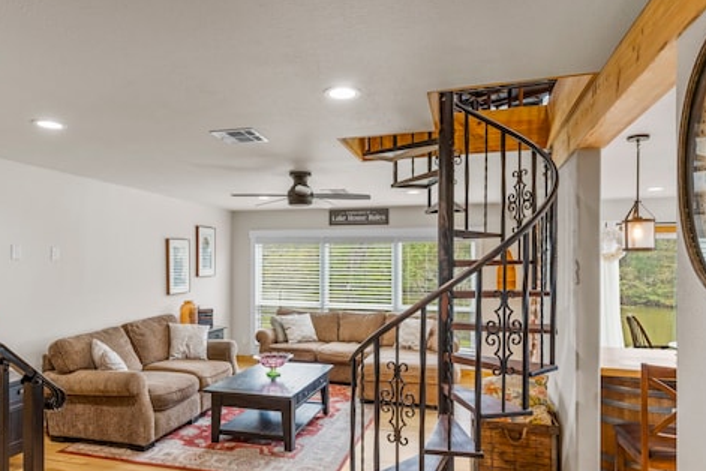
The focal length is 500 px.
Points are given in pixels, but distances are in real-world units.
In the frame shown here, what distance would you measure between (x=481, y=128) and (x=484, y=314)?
12.4 ft

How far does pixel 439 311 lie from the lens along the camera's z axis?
110 inches

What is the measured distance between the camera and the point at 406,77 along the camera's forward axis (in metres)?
2.37

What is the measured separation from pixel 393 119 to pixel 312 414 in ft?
9.63

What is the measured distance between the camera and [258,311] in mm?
7708

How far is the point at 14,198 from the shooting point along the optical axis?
3.98 meters

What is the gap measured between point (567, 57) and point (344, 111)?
1155 millimetres

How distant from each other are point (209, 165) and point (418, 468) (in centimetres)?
295

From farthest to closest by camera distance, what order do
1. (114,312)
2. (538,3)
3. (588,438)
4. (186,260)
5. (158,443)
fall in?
(186,260) > (114,312) > (158,443) > (588,438) > (538,3)

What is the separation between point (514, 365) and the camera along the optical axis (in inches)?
99.8

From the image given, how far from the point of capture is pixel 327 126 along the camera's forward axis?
3.15 metres

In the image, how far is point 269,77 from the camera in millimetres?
2315

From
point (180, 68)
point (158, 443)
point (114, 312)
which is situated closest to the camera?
point (180, 68)

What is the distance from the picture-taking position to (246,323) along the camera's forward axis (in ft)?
25.2

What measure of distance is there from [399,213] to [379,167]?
112 inches

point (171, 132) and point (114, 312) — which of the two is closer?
point (171, 132)

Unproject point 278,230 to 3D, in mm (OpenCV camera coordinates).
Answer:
(-1175, -74, 7658)

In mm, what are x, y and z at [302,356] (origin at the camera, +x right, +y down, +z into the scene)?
(-650, 1522, 6148)

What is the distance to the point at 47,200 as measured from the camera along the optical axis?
170 inches

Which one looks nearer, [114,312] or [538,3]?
[538,3]

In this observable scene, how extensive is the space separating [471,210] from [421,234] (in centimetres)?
74

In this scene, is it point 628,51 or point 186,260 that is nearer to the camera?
point 628,51

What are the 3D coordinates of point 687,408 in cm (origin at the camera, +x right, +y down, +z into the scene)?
(99, 52, 153)
